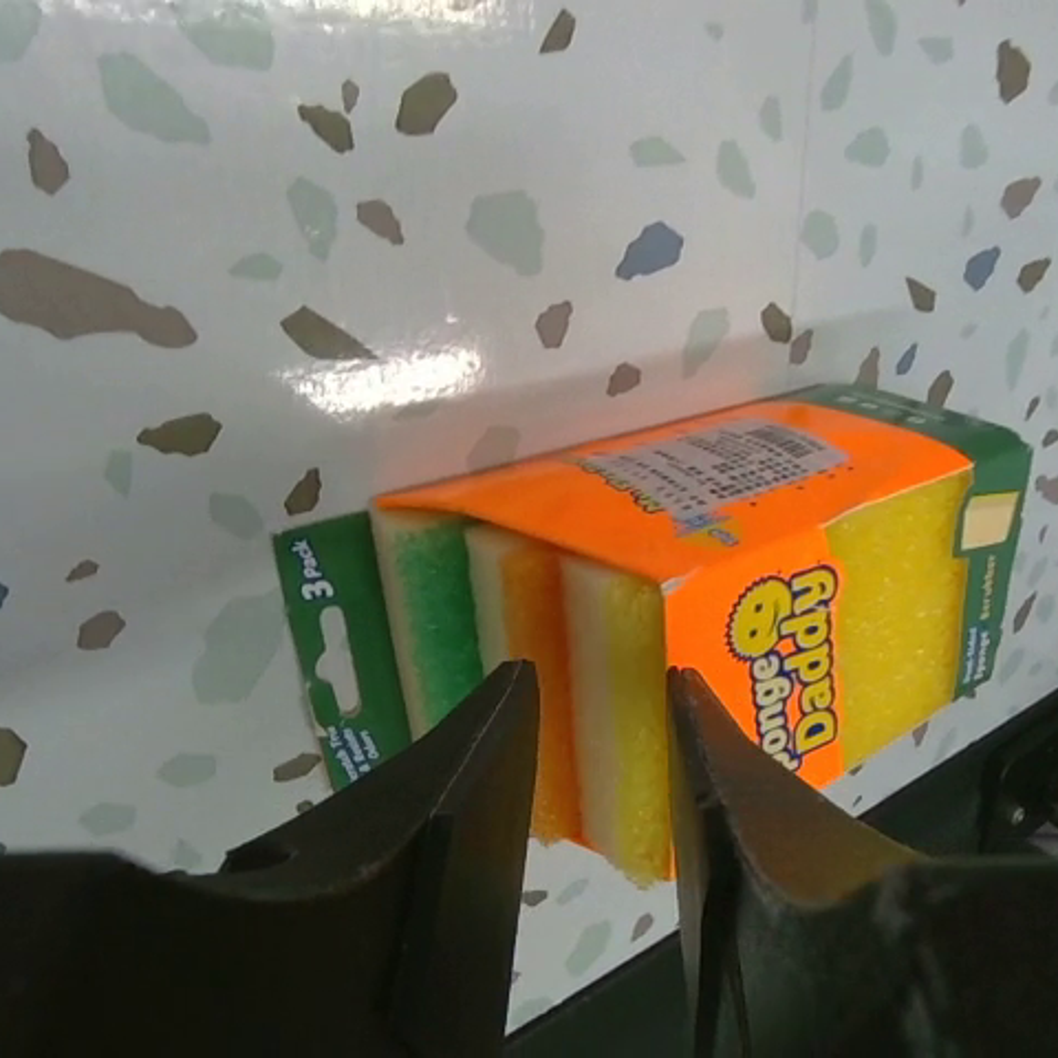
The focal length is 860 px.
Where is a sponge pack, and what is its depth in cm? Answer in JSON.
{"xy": [805, 549], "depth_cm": 16.8}
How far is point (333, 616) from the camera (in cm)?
18.5
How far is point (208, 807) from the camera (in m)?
0.18
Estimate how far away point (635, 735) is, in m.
0.16
